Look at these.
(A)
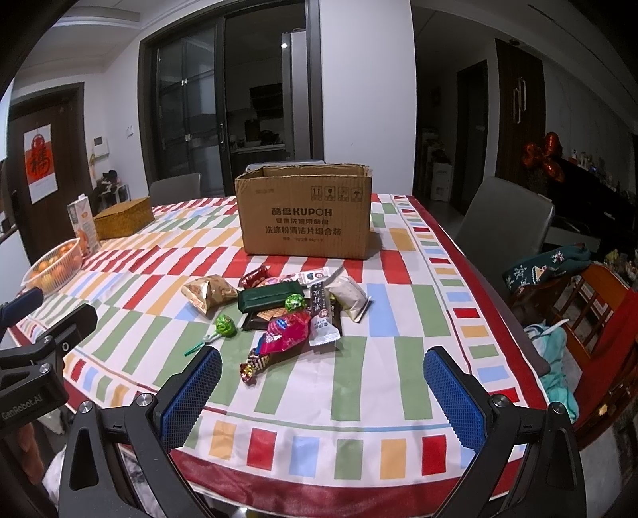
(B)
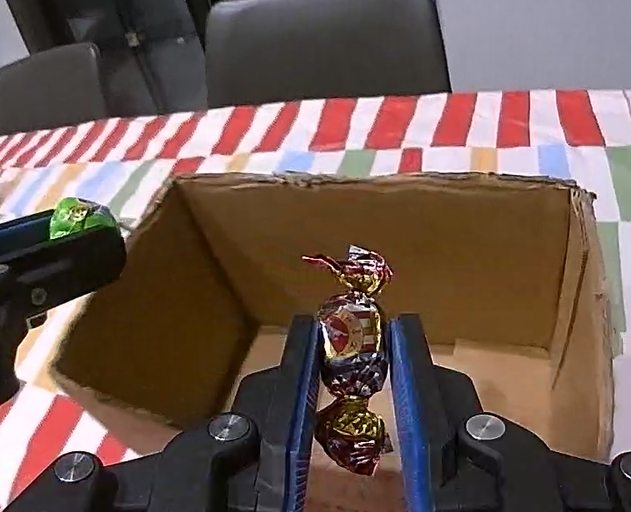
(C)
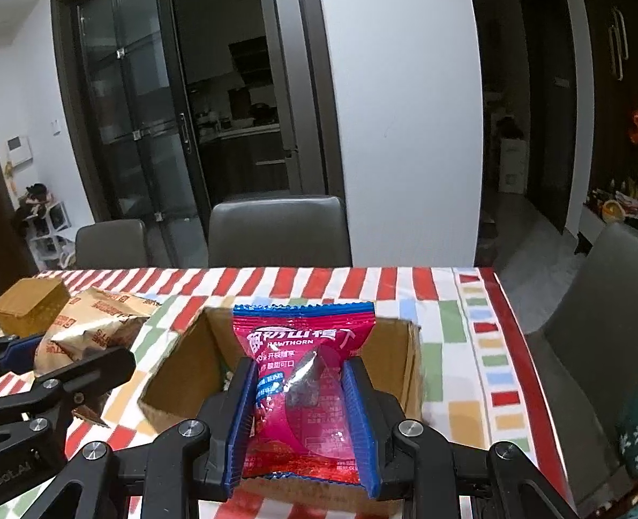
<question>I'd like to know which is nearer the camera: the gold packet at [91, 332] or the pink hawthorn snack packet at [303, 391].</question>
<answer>pink hawthorn snack packet</answer>
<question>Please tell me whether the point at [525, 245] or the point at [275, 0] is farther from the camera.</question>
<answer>point at [525, 245]</answer>
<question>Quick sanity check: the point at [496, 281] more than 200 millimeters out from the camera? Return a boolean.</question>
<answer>true</answer>
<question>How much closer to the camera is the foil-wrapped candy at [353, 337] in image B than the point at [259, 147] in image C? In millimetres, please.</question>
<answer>3220</answer>
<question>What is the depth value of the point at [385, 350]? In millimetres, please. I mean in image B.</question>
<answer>115</answer>
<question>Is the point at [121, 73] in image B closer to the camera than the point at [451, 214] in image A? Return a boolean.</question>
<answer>true</answer>
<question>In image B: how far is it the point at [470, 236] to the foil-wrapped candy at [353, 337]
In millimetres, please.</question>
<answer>164</answer>
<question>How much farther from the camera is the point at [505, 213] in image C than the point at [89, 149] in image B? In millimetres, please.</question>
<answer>1946</answer>
